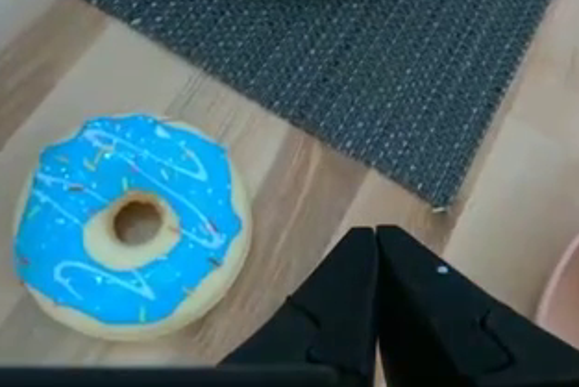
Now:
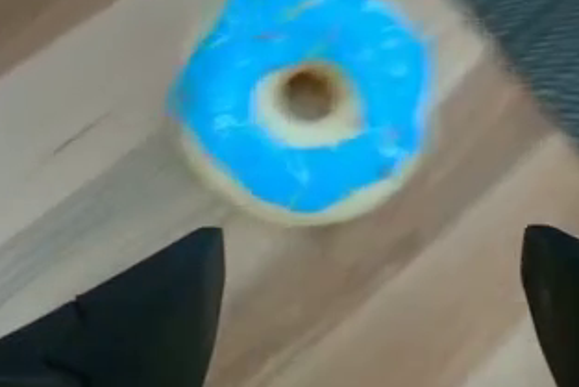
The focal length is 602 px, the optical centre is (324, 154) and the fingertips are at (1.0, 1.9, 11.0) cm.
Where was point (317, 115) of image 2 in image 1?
[152, 233]
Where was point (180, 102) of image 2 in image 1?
[20, 268]
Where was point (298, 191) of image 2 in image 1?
[146, 305]
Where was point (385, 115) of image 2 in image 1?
[199, 215]
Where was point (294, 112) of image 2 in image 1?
[130, 240]
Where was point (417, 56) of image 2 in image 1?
[212, 159]
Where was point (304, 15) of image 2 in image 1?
[105, 160]
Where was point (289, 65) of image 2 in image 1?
[106, 205]
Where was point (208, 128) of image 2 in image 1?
[49, 282]
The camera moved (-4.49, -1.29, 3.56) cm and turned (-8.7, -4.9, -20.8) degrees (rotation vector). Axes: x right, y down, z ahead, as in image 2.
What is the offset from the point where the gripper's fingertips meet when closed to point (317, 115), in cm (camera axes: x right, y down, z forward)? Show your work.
Match in image 1: (152, 233)
Lens distortion: small
Without the rotation = (152, 233) rotated by (8.7, 4.9, 20.8) degrees = (206, 87)
Disparity in x = 206 - 317 = -111 px
Pixels from centre = 206 - 324 = -118 px
Depth = (focal length * move right - pixels from centre * move ahead) / disparity = (602 * (-4.49) - (-118) * 3.56) / (-111) = (-2702.98 - (-420.08)) / (-111) = -2282.9 / (-111) = 20.6 cm
Right of the camera = (x - centre x) * depth / focal length = (317 - 324) * 20.6 / 602 = -0.2 cm
Down from the camera = (y - centre y) * depth / focal length = (115 - 154) * 20.6 / 602 = -1.3 cm
Offset = (right, down, depth) - fingertips = (-0.2, -1.3, 20.6) - (1.0, 1.9, 11.0) = (-1.2, -3.2, 9.6) cm
Would closing now pinch that exact spot? no
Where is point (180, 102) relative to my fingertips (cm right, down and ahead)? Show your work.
Match in image 1: (20, 268)
Lens distortion: small
Without the rotation = (20, 268) rotated by (8.7, 4.9, 20.8) degrees = (79, 74)
Disparity in x = 79 - 180 = -101 px
Pixels from centre = 79 - 324 = -245 px
Depth = (focal length * move right - pixels from centre * move ahead) / disparity = (602 * (-4.49) - (-245) * 3.56) / (-101) = (-2702.98 - (-872.2)) / (-101) = -1830.78 / (-101) = 18.1 cm
Right of the camera = (x - centre x) * depth / focal length = (180 - 324) * 18.1 / 602 = -4.3 cm
Down from the camera = (y - centre y) * depth / focal length = (102 - 154) * 18.1 / 602 = -1.6 cm
Offset = (right, down, depth) - fingertips = (-4.3, -1.6, 18.1) - (1.0, 1.9, 11.0) = (-5.3, -3.5, 7.1) cm
Would closing now pinch that exact spot? no
